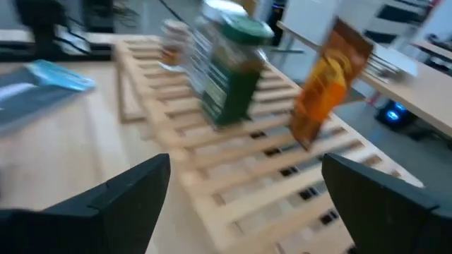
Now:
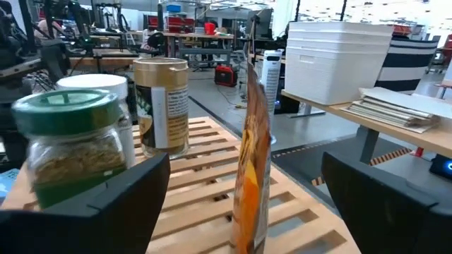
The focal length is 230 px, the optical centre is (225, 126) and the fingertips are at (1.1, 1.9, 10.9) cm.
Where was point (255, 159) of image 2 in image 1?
[348, 77]
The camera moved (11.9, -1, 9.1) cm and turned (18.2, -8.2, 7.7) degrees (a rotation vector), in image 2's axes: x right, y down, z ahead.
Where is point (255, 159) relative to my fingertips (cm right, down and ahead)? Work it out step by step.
Same point in image 1: (348, 77)
Lens distortion: small
Corrected for the turn = (348, 77) rotated by (-18.2, 8.2, -7.7) degrees = (386, 130)
Shift in x = 386 − 255 = 131 px
Pixels from centre = 386 − 225 = 161 px
Depth = (focal length × move right − pixels from centre × move ahead) ÷ shift = (230 × 11.9 − 161 × 9.1) ÷ 131 = (2737 − 1465.1) ÷ 131 = 1271.9 ÷ 131 = 9.7 cm
Right of the camera = (x − centre x) × depth ÷ focal length = (255 − 225) × 9.7 ÷ 230 = 1.3 cm
Down from the camera = (y − centre y) × depth ÷ focal length = (159 − 126) × 9.7 ÷ 230 = 1.4 cm
From the fingertips = (right, down, depth) − fingertips = (1.3, 1.4, 9.7) − (1.1, 1.9, 10.9) = (0.2, -0.5, -1.2) cm
Would closing now pinch that exact spot? yes
